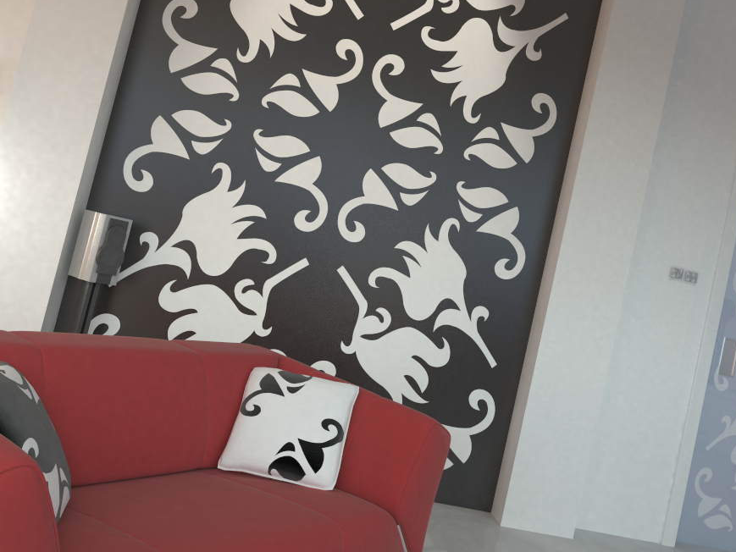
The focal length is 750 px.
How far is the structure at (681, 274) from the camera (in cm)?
428.4
